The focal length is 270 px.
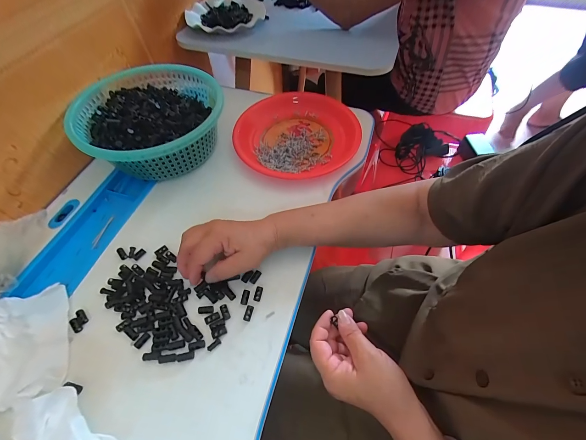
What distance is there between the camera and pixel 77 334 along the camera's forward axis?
0.336 m

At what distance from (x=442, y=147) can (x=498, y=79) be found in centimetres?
109.9

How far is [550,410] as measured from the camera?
0.612 feet

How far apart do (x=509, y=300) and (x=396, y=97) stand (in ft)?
2.640

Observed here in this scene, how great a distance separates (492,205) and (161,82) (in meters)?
0.604

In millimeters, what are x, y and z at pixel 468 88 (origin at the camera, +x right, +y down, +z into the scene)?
(533, -398, 820)

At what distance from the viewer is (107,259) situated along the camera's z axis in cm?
38.7

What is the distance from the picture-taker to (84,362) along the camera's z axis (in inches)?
12.54

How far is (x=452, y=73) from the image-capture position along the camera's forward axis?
2.539ft

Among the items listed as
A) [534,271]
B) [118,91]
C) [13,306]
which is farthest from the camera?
[118,91]

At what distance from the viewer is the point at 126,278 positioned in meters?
0.372

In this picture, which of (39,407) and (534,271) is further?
(39,407)

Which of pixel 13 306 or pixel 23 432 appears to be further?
pixel 13 306

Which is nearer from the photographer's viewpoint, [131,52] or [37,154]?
[37,154]

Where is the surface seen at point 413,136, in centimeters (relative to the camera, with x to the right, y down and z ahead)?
(35.3, -24.4, 78.9)

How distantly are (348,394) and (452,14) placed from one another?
875 mm

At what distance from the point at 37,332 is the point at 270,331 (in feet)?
0.947

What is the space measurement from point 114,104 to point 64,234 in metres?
0.242

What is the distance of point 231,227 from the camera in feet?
1.115

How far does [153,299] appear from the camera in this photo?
353 millimetres

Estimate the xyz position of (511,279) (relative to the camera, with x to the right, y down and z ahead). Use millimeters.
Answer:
(195, 53, 240)

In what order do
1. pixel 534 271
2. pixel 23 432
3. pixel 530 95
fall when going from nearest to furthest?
pixel 534 271, pixel 23 432, pixel 530 95

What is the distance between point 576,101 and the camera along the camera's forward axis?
1.930 m
